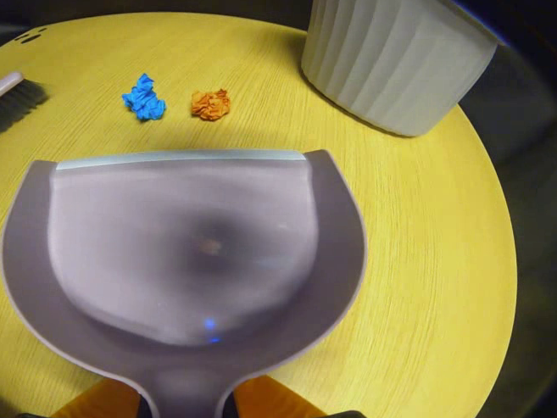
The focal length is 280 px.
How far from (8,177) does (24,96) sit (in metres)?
0.12

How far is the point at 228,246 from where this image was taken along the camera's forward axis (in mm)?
163

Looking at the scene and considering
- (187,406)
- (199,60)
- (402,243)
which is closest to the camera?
(187,406)

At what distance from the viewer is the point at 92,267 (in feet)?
0.43

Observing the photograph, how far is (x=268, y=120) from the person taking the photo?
0.798ft

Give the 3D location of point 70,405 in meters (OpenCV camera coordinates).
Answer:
(-0.071, 0.086, 0.053)

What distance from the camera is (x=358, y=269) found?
13.9 cm

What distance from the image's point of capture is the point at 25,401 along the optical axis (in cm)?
7.2

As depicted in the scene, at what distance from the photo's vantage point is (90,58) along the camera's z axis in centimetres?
26.6

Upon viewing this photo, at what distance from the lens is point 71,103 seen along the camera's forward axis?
0.686 feet

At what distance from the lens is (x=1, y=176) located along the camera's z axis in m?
0.15

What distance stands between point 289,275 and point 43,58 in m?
0.52

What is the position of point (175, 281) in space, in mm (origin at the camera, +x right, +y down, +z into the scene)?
(-59, 49, 144)

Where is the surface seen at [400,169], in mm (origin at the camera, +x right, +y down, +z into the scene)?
(129, -47, 258)

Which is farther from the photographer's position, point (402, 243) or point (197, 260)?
point (402, 243)

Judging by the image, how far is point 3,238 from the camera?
0.09 meters

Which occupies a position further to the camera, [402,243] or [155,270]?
[402,243]

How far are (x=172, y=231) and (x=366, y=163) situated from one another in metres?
0.19

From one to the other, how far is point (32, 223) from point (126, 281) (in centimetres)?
7.5

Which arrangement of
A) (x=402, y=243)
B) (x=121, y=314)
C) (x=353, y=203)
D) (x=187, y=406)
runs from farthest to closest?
(x=402, y=243)
(x=353, y=203)
(x=121, y=314)
(x=187, y=406)

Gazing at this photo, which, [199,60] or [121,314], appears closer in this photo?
[121,314]
